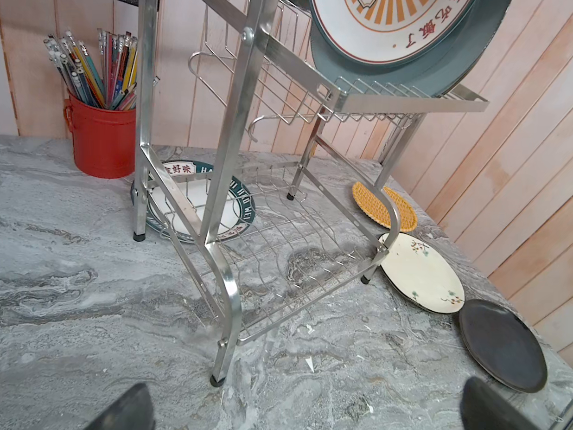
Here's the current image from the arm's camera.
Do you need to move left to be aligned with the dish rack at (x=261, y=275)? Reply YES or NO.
YES
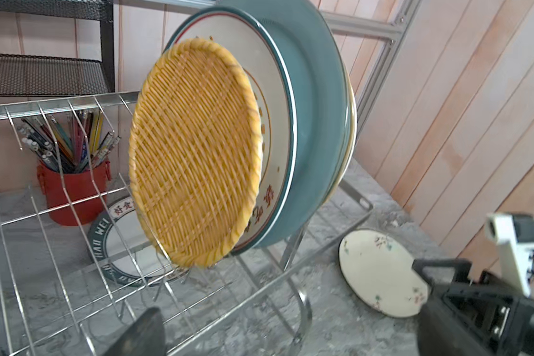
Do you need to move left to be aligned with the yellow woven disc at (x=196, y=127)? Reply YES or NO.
YES
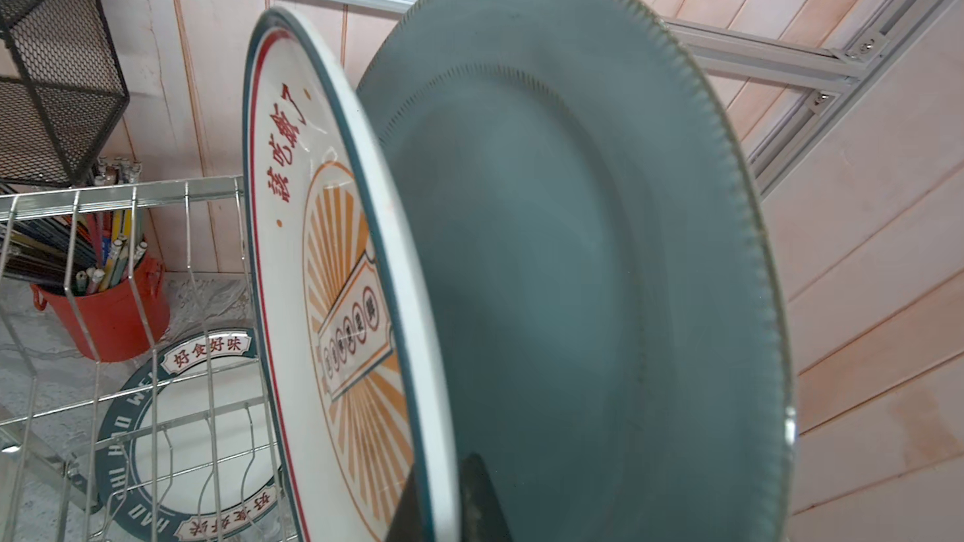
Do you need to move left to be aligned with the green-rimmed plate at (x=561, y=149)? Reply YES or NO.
NO
